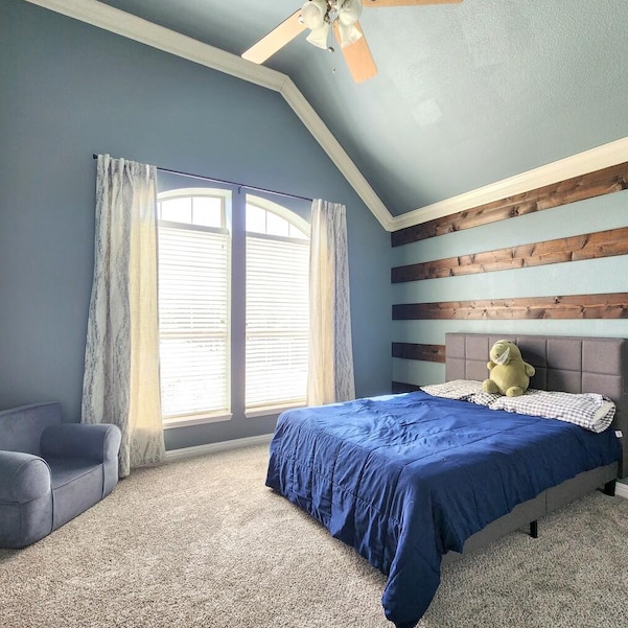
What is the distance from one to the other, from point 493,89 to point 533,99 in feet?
1.01

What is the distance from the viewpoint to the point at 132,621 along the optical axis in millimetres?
1552

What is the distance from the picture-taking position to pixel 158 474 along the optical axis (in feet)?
10.2

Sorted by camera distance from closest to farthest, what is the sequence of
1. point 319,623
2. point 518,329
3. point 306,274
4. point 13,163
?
point 319,623 → point 13,163 → point 518,329 → point 306,274

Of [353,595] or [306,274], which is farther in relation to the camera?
[306,274]

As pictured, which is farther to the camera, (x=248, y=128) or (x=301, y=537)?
(x=248, y=128)

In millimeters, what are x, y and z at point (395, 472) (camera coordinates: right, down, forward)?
(395, 769, 1785)

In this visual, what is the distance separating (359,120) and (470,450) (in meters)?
3.41

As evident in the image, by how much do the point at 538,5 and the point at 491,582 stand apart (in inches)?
133

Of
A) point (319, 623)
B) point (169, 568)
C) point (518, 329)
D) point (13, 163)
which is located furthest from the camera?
point (518, 329)

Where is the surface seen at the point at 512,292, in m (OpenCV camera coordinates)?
(1.92, -0.21, 3.60)

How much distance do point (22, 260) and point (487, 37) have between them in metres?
3.83

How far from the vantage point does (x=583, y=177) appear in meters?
3.06

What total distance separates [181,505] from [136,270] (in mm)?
1939

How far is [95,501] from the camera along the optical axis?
101 inches

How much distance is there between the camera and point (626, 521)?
235cm

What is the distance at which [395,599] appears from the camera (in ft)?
4.86

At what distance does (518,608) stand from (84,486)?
2574 mm

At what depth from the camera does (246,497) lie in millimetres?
2703

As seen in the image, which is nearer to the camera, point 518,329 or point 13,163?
point 13,163

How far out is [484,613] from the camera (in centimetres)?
160

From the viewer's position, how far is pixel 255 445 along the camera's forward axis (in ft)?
12.7

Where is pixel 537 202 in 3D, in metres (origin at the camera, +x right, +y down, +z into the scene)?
(2.02, -1.01, 3.38)
